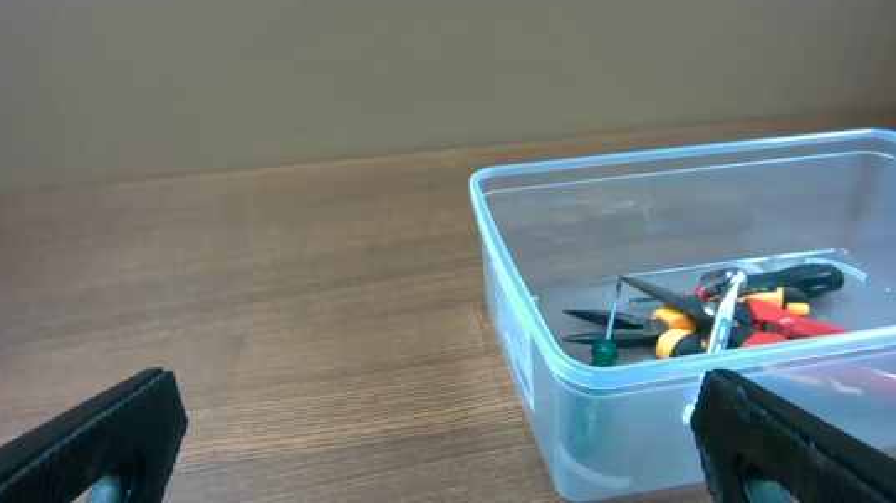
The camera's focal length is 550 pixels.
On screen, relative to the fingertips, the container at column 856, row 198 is higher.
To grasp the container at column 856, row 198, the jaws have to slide right.
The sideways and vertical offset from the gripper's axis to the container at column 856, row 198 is 30.3 cm right and 9.9 cm down.
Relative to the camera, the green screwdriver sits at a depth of 31.4 cm.
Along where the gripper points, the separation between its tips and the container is 28.7 cm.
